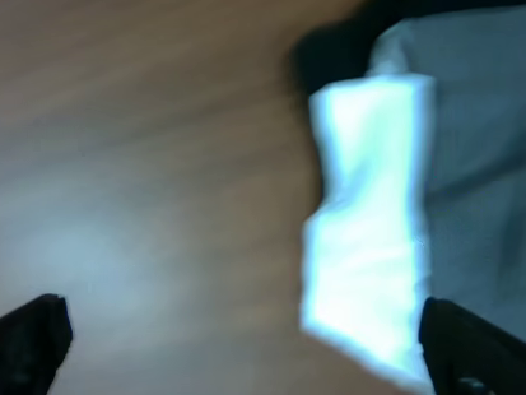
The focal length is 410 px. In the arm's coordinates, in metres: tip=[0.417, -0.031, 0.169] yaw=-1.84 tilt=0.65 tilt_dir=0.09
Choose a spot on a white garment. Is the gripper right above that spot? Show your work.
White garment: pixel (366, 269)
Going straight down, the gripper lands at: (316, 266)
Error right in the image ~ 0.030 m
Error up in the image ~ -0.001 m
Image right, in the arm's axes = (cos(yaw), sin(yaw)) = (cos(-1.84), sin(-1.84)) = (-0.266, -0.964)
Image up, in the arm's axes = (-sin(yaw), cos(yaw)) = (0.964, -0.266)
Move = error right * image right + error up * image up = 0.030 * (-0.266, -0.964) + (-0.001) * (0.964, -0.266) = (-0.009, -0.029) m
Goal = tip + move = (0.417, -0.031) + (-0.009, -0.029) = (0.408, -0.060) m
Length of the move = sqrt((-0.009)**2 + (-0.029)**2) = 0.030 m
Lined up (within 0.02 m)? 0.030 >= 0.02, so no
